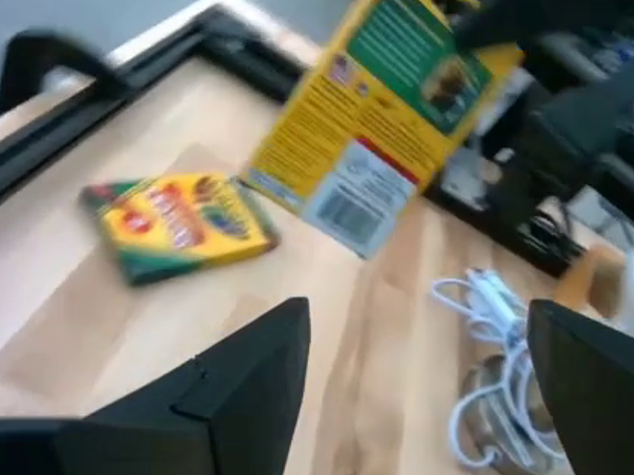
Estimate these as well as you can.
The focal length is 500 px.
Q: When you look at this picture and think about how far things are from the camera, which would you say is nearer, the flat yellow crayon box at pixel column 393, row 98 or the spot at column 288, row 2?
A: the flat yellow crayon box at pixel column 393, row 98
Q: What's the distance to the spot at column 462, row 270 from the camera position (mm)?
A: 466 mm
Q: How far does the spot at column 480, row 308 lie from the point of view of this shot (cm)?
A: 41.0 cm
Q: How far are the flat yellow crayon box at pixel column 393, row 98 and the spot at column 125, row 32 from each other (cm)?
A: 197.3 cm
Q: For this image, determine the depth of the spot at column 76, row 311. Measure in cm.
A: 27.2 cm
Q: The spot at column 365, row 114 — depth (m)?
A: 0.201 m
